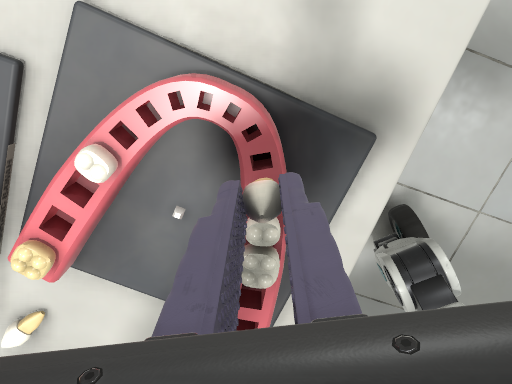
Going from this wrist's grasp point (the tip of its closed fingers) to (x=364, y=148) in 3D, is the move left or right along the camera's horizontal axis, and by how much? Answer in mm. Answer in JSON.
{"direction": "right", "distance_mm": 82}

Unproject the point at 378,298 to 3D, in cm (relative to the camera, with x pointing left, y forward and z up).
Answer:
(-41.3, 128.6, -35.9)

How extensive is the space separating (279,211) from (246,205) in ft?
0.058

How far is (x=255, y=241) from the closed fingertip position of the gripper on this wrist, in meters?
0.069

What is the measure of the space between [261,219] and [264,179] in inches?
1.63

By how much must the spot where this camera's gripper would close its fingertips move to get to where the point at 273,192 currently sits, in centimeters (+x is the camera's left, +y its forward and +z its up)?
(-0.5, -1.3, 0.3)

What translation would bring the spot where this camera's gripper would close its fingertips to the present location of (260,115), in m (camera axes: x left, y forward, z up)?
(0.001, 0.051, 0.055)

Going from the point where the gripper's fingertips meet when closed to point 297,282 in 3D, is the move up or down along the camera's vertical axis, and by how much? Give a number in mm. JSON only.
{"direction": "down", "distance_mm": 23}

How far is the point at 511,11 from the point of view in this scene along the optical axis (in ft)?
3.209

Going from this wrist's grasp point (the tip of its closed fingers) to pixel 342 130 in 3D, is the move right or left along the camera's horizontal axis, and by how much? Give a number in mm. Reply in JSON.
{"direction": "right", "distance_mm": 63}

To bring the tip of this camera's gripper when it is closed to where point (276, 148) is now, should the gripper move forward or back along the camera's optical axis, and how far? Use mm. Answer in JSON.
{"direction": "forward", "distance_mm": 58}

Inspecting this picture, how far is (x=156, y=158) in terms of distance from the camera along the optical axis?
0.306m

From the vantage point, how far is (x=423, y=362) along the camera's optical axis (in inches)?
2.50

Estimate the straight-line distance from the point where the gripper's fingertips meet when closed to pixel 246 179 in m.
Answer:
0.069

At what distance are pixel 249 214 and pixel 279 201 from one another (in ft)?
0.056

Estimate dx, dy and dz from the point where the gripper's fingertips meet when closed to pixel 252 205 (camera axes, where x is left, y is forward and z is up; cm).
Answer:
(0.5, -1.9, -0.4)

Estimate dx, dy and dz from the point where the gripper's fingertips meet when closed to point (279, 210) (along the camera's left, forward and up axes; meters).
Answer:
(-0.009, -0.009, -0.007)

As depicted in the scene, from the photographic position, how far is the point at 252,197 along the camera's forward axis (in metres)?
0.192

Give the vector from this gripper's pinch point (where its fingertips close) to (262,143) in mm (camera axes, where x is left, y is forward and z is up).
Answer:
(-1, 57, 37)

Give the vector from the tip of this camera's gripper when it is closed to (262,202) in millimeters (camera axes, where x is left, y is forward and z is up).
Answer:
(0, -20, -2)
